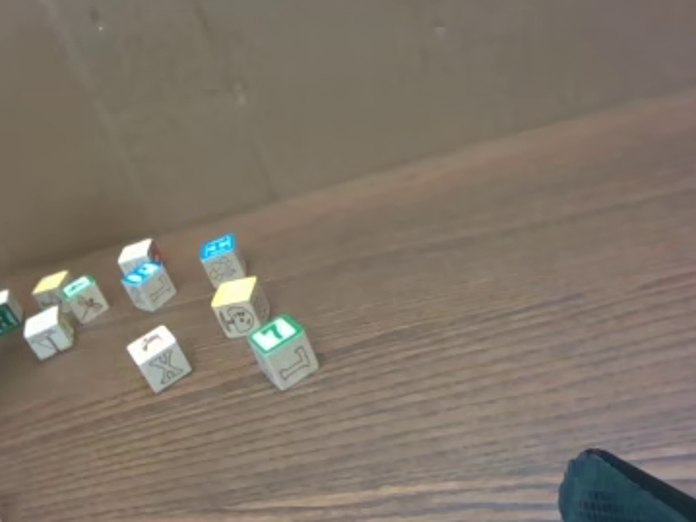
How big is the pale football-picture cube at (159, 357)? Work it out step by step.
True span ≈ 3.9 cm
Edges: (145, 334), (174, 382)
Span in the image = √((174 − 145)² + (382 − 334)²) = 56 px
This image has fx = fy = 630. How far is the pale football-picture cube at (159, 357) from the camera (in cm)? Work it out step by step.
Distance from the camera = focal length × true span ÷ span in the image = 630 × 3.9 ÷ 56 = 43.9 cm
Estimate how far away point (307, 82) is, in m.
0.58
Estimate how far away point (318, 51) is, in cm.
56.5
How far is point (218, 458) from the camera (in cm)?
36.4
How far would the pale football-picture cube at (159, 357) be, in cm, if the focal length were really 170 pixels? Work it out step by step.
Distance from the camera = focal length × true span ÷ span in the image = 170 × 3.9 ÷ 56 = 11.8 cm
